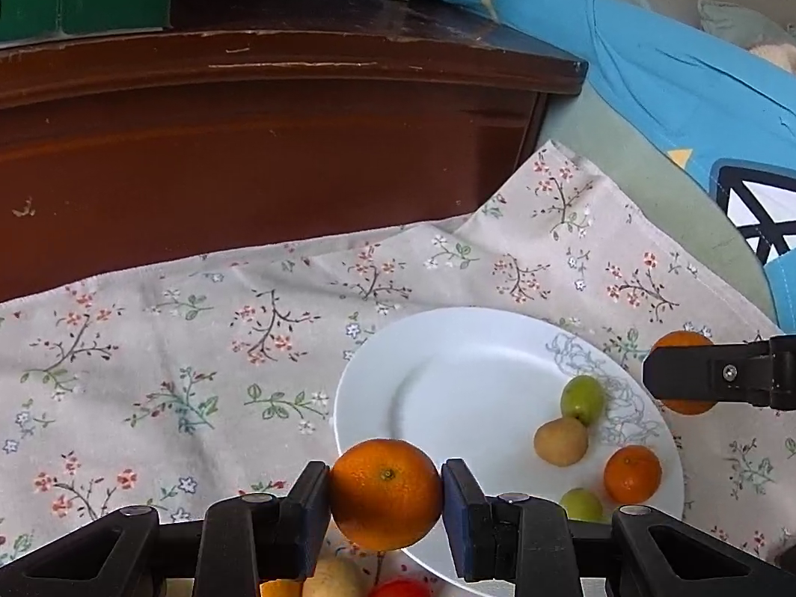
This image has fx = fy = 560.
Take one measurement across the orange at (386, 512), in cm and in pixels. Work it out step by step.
Actual size ~ 3.2 cm
Edge pixels: (386, 439), (386, 552)
Size in pixels = 552 - 439 = 113 px
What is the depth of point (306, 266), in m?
0.392
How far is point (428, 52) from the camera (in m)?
0.318
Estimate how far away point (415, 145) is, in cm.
38.5
